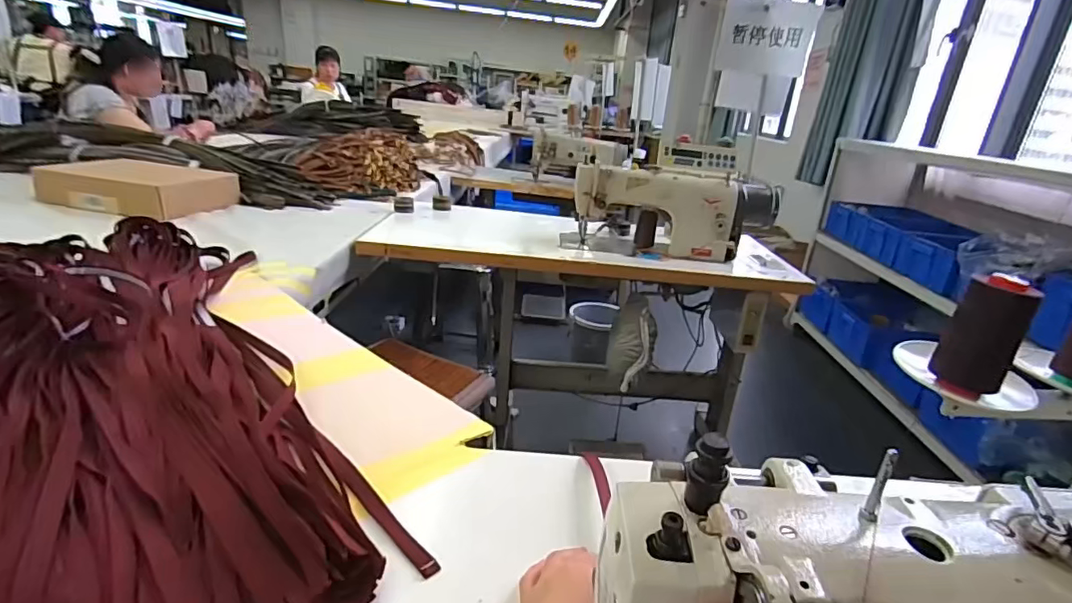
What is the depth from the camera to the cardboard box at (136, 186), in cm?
142.2
